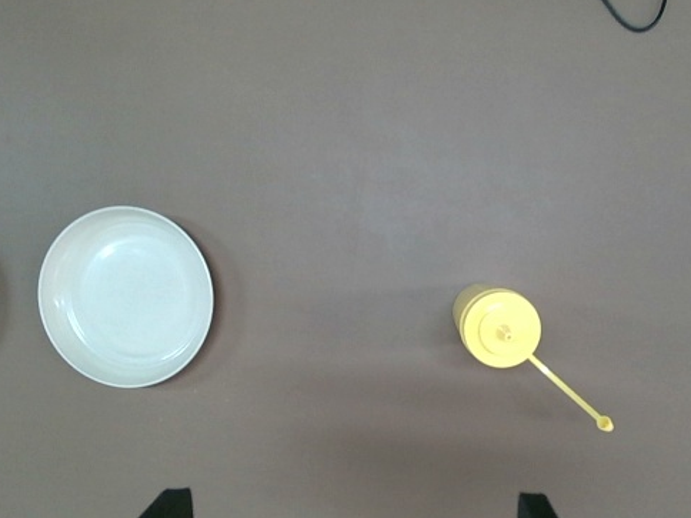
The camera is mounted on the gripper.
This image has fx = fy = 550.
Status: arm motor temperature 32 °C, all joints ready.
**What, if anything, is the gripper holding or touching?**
The gripper isn't holding or touching anything.

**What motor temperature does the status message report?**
32 °C

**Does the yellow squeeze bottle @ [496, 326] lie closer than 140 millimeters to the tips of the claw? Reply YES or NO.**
NO.

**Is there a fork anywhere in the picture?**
No, there isn't.

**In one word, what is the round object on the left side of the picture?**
Plate

